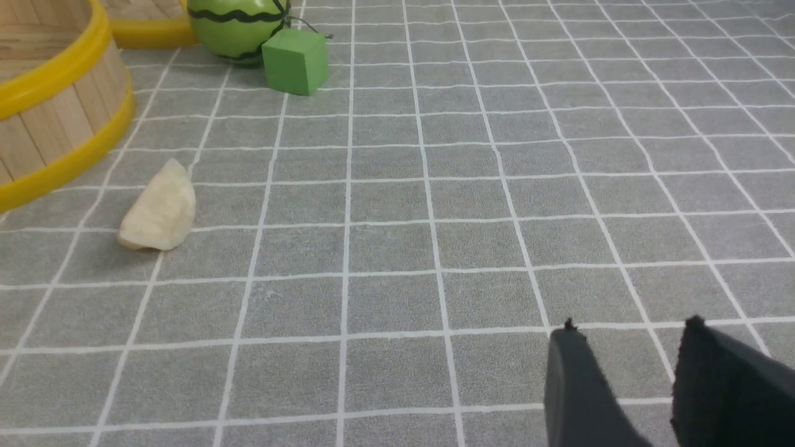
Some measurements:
(1) Is the cream dumpling's width bigger than 8 cm? (Y/N)
Solution: N
